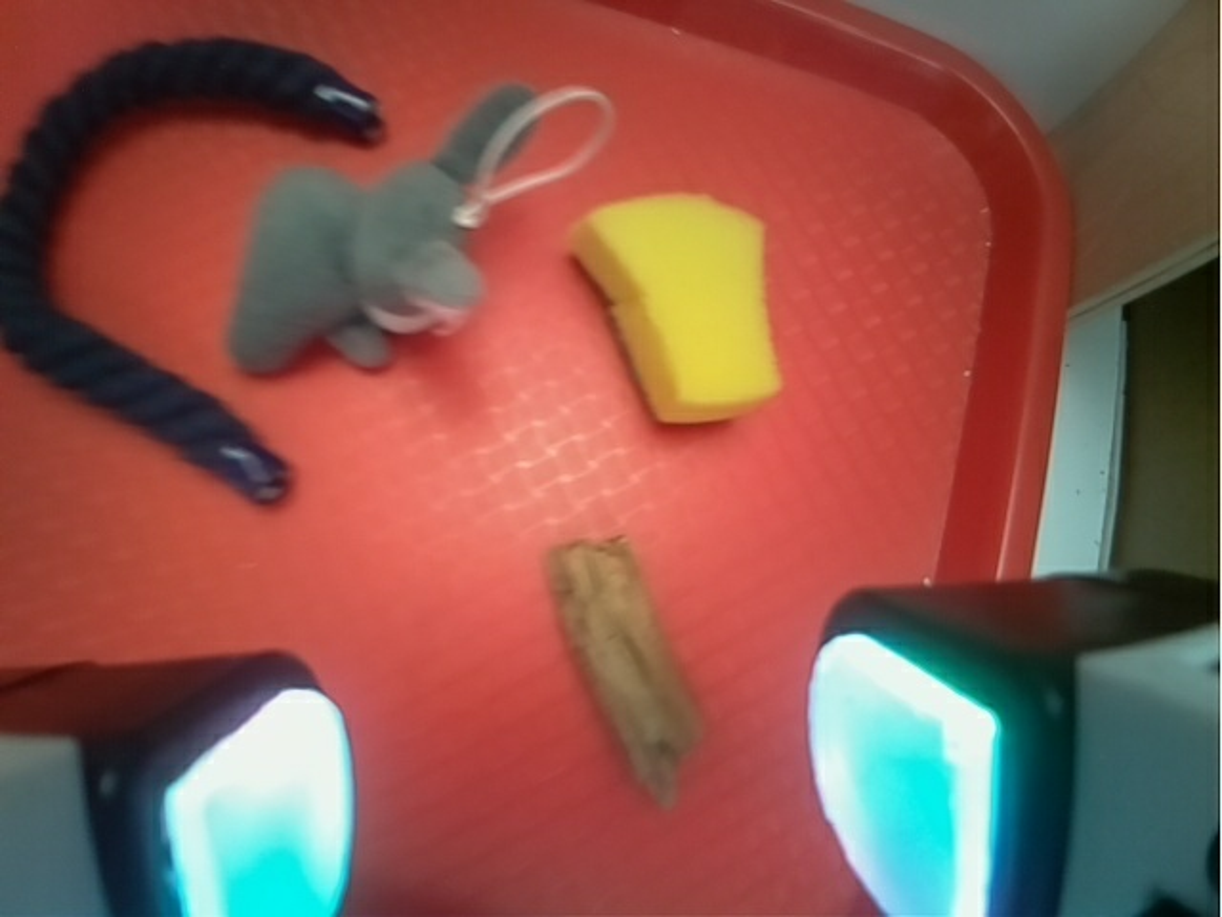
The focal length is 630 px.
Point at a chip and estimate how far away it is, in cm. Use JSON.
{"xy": [625, 661], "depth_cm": 14.1}
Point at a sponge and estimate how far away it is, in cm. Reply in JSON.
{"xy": [692, 308], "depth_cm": 14.6}
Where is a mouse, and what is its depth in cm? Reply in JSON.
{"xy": [365, 258], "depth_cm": 13.0}
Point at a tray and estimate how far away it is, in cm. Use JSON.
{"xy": [860, 287], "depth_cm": 18.3}
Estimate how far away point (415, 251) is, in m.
0.126
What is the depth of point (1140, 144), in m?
0.156
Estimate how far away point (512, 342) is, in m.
0.169
